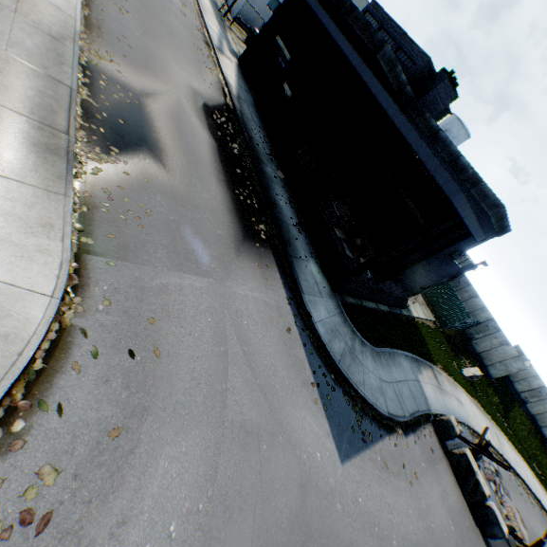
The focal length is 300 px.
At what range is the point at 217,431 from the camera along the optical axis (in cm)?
623

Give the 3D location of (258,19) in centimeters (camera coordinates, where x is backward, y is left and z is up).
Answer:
(-2756, 146, 2388)

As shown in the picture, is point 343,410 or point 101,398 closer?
point 101,398

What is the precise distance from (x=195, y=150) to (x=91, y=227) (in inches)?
240

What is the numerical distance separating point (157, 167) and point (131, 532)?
8361 mm

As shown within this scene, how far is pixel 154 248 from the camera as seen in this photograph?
7313 millimetres

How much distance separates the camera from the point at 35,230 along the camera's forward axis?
17.1ft

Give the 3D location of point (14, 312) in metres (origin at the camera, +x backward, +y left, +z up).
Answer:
(-4.44, 3.85, -0.57)

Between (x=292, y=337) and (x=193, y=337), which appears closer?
(x=193, y=337)

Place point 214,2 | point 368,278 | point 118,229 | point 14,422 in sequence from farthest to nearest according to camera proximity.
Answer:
1. point 214,2
2. point 368,278
3. point 118,229
4. point 14,422

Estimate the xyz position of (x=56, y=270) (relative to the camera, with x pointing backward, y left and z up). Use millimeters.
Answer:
(-5158, 3765, 57)

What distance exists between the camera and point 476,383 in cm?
2611

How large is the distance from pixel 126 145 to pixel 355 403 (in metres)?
10.9

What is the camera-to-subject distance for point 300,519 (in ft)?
22.0

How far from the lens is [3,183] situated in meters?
5.17

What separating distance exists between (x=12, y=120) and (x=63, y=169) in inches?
48.9

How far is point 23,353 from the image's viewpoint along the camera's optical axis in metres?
4.29

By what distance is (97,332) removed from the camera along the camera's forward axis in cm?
539

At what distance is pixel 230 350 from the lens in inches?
298

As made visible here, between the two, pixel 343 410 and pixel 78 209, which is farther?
pixel 343 410

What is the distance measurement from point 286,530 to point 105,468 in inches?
158

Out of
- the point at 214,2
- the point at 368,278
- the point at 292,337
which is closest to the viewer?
the point at 292,337

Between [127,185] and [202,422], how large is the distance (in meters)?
5.93
